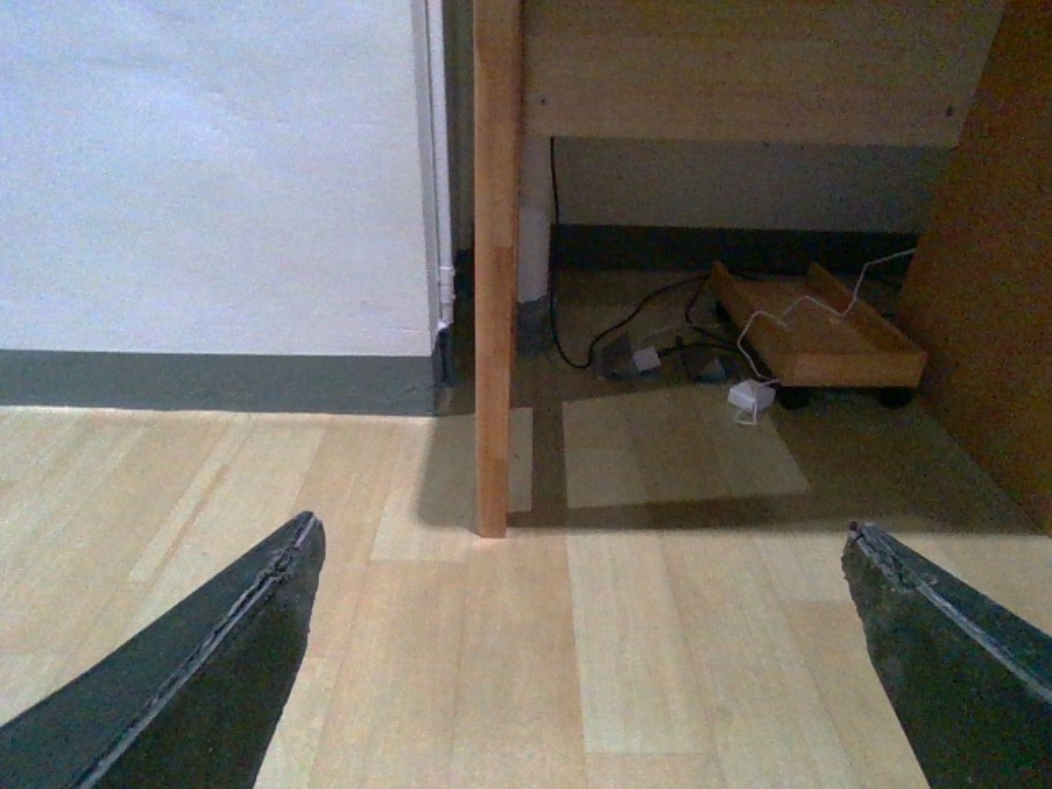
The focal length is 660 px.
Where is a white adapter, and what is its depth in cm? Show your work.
Pixel: (750, 395)
Edge pixels: (735, 385), (768, 407)
Apparent size = sqrt((768 - 735)^2 + (407 - 385)^2) = 40 px
Physical size: about 6.6 cm
Depth = focal length * physical size / apparent size = 660 * 6.6 / 40 = 108.9 cm
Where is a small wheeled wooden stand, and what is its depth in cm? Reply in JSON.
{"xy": [809, 357], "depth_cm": 108.3}
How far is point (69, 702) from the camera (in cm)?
6.3
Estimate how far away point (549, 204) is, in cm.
119.7
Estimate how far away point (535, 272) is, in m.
1.231
